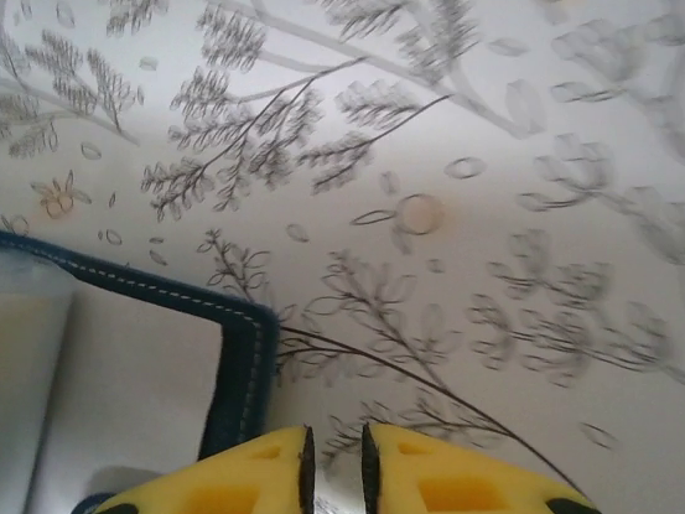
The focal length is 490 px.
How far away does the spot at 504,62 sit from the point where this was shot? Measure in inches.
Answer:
The camera is 4.0 inches from the spot at 504,62.
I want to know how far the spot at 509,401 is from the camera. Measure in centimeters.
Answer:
10.3 centimeters, roughly.
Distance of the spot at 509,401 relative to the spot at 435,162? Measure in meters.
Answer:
My estimate is 0.053 meters.
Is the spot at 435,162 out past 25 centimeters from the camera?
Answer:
No.
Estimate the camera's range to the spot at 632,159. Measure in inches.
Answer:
The depth is 3.8 inches.
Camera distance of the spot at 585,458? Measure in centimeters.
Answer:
That's 9.9 centimeters.
